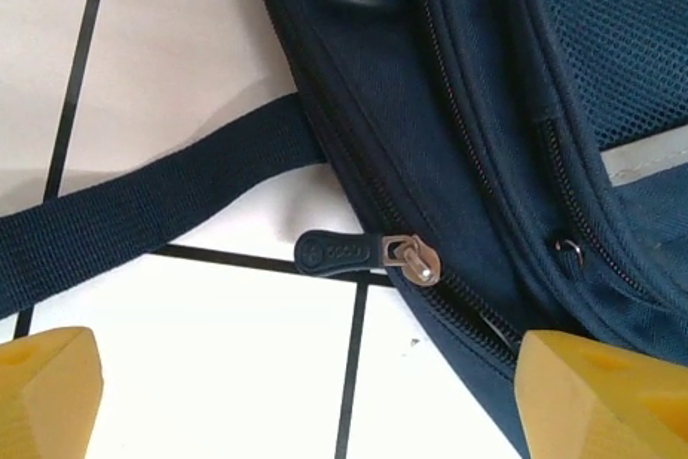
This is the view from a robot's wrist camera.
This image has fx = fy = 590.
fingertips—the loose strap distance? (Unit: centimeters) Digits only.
9.9
